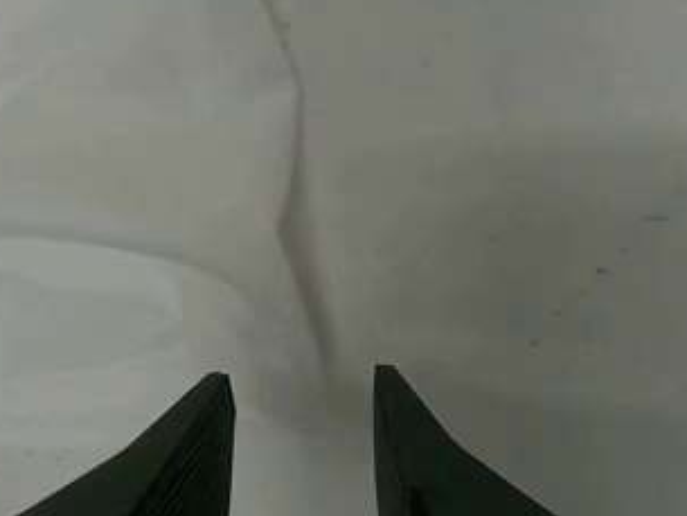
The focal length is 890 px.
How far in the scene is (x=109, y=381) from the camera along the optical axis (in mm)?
197

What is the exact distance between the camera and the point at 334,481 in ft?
0.572

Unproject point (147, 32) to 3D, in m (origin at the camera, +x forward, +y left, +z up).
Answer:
(0.173, 0.038, 0.044)

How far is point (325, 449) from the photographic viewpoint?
17.3 cm

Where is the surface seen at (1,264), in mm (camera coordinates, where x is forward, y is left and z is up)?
(205, 80, -2)

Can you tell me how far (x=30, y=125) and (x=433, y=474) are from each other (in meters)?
0.133

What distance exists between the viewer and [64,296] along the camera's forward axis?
0.198m

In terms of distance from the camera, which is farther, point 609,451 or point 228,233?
point 228,233

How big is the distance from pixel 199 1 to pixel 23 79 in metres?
0.049

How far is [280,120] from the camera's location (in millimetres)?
163

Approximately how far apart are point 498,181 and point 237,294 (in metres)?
0.058

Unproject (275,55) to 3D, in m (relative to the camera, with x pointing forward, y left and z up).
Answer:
(0.161, 0.012, 0.037)

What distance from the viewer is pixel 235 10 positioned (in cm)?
16.3

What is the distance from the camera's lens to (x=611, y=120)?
0.449 ft

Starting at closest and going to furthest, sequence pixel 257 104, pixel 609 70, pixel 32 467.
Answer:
pixel 609 70, pixel 257 104, pixel 32 467

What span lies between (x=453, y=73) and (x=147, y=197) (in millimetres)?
70

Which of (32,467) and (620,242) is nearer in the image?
(620,242)

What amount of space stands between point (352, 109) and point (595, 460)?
0.073 metres

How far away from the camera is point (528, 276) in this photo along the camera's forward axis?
0.485ft

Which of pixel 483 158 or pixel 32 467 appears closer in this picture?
pixel 483 158

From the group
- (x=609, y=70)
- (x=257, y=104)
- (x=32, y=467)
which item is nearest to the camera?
(x=609, y=70)

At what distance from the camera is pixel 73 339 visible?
0.654ft
